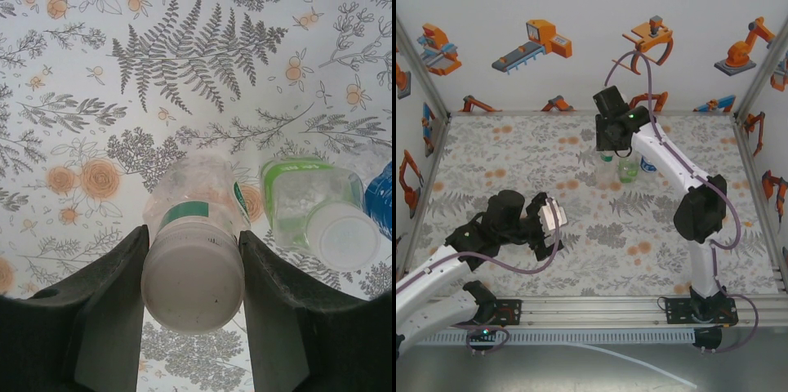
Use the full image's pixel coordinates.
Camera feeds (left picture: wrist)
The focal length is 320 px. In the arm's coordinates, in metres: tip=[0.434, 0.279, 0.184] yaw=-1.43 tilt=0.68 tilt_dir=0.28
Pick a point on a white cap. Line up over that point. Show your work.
White cap: at (192, 281)
Spot straight below the gripper: (195, 235)
Offset right in the picture ≈ 0.003 m
Offset up in the picture ≈ -0.007 m
Picture right, in the arm's axes = (cos(yaw), sin(yaw)) = (cos(-1.43), sin(-1.43)) = (0.140, -0.990)
Picture up, in the arm's axes = (-sin(yaw), cos(yaw)) = (0.990, 0.140)
Move = offset right · picture right + offset up · picture up = 0.003 · (0.140, -0.990) + (-0.007) · (0.990, 0.140) = (-0.007, -0.004) m
Target = tip + move = (0.434, 0.279) + (-0.007, -0.004) = (0.427, 0.275) m
Length of the move = √((-0.007)² + (-0.004)²) = 0.008 m
Lined up before the move (within 0.02 m)? 0.008 < 0.02, so yes
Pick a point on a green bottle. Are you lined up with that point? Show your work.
Green bottle: at (296, 201)
Spot straight below the gripper: (195, 235)
Offset right in the picture ≈ 0.057 m
Offset up in the picture ≈ 0.003 m
Picture right, in the arm's axes = (cos(yaw), sin(yaw)) = (cos(-1.43), sin(-1.43)) = (0.140, -0.990)
Picture up, in the arm's axes = (-sin(yaw), cos(yaw)) = (0.990, 0.140)
Move = offset right · picture right + offset up · picture up = 0.057 · (0.140, -0.990) + 0.003 · (0.990, 0.140) = (0.011, -0.056) m
Target = tip + move = (0.434, 0.279) + (0.011, -0.056) = (0.445, 0.223) m
Length of the move = √(0.011² + (-0.056)²) = 0.057 m
Lined up (within 0.02 m)? 0.057 ≥ 0.02, so no
